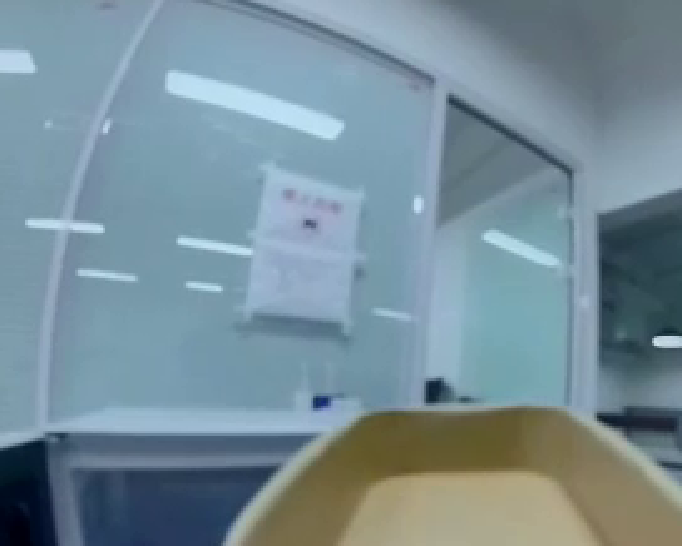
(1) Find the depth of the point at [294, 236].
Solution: Approximately 1232 mm
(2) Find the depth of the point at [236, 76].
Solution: Approximately 1305 mm
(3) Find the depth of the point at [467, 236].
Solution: Approximately 2258 mm
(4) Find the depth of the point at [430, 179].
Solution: Approximately 1450 mm
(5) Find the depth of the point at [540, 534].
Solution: Approximately 94 mm
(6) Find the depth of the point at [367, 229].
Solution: Approximately 1322 mm
